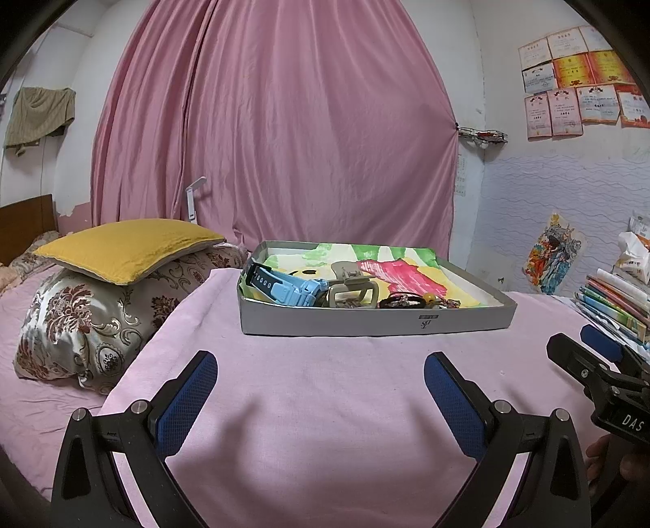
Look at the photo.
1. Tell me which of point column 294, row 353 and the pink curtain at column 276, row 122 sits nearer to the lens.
point column 294, row 353
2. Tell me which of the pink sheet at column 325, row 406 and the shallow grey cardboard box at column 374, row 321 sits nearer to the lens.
pink sheet
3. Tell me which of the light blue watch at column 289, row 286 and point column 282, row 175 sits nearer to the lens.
light blue watch at column 289, row 286
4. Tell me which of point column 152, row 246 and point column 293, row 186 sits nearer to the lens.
point column 152, row 246
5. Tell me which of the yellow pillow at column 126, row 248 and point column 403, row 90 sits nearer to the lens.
yellow pillow at column 126, row 248
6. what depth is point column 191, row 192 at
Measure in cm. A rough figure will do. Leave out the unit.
123
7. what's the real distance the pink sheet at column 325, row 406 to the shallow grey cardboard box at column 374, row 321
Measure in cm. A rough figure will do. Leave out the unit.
10
